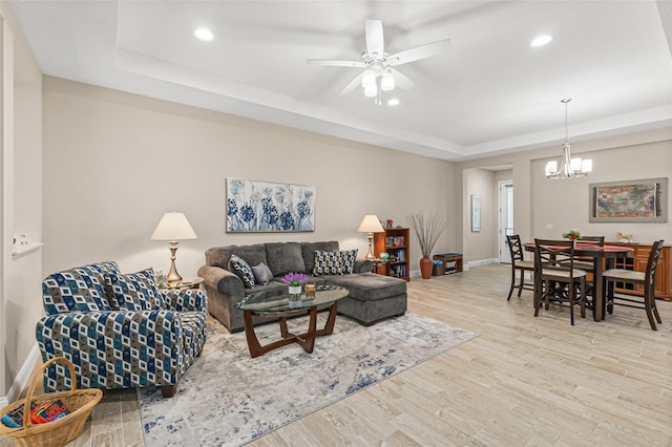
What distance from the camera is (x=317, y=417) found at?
80.7 inches

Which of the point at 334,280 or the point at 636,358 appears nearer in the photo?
the point at 636,358

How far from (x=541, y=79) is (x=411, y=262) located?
415 cm

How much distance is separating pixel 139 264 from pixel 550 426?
4.17 metres

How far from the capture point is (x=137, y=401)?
2.23 m

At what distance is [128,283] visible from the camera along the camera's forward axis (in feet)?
8.50

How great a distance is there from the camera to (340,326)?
3736 millimetres

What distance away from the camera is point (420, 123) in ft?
18.3

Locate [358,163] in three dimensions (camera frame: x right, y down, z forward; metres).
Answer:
(0.43, -1.14, 6.02)

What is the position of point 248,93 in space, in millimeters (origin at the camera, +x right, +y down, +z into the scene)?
(-1105, -1634, 4023)

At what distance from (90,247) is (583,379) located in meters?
4.84

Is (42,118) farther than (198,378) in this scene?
Yes

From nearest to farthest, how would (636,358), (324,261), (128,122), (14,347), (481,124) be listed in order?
(14,347) < (636,358) < (128,122) < (324,261) < (481,124)

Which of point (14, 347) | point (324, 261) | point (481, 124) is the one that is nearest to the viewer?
point (14, 347)

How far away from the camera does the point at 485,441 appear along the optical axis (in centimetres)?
182

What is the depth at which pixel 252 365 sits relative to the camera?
2.75 meters

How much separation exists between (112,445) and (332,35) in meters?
3.39

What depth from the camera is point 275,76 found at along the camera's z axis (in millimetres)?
3732

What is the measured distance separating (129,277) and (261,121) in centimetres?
295

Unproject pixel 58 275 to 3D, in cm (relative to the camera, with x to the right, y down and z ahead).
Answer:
(-191, 36, 219)

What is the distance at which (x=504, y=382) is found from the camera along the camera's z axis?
247 centimetres

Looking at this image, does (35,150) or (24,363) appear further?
(35,150)

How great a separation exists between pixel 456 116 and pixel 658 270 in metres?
3.90
